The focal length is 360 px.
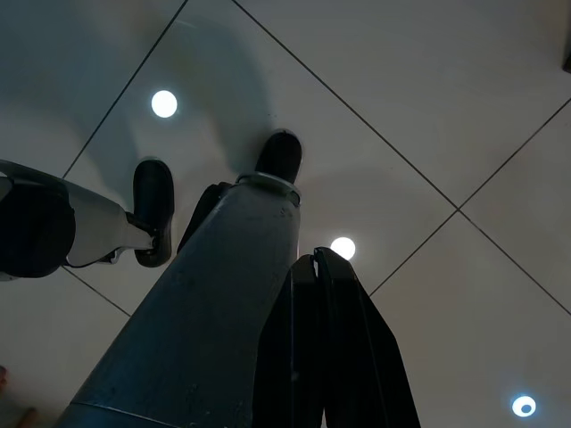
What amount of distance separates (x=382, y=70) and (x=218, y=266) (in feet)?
1.677

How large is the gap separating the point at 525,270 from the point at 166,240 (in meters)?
0.621

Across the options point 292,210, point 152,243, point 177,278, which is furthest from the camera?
point 152,243

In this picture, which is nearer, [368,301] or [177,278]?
[368,301]

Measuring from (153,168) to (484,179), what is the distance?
21.65 inches

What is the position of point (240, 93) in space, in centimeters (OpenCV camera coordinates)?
(-7.1, -18.5, 57.9)

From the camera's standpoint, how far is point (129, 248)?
1.577 feet

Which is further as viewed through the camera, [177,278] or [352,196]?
[352,196]

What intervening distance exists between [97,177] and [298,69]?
38.6cm

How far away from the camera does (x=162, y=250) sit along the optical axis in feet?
1.806

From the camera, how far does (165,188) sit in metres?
0.602

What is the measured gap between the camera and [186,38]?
56.8 cm

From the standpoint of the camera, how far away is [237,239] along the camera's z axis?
0.544 ft

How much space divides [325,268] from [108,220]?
15.02 inches

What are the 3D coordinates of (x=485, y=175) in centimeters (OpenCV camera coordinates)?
(33.1, -5.5, 59.5)

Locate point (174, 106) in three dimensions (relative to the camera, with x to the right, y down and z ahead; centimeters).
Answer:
(-18.1, -16.7, 59.2)

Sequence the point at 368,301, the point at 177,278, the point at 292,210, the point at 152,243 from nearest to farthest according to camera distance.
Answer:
the point at 368,301
the point at 177,278
the point at 292,210
the point at 152,243

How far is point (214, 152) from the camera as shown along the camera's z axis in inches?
23.71

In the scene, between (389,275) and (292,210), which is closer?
(292,210)

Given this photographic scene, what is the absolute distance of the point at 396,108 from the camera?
1.882 feet

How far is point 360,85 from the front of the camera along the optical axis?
1.864 feet

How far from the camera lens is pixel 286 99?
578 millimetres

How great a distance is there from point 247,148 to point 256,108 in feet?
0.216
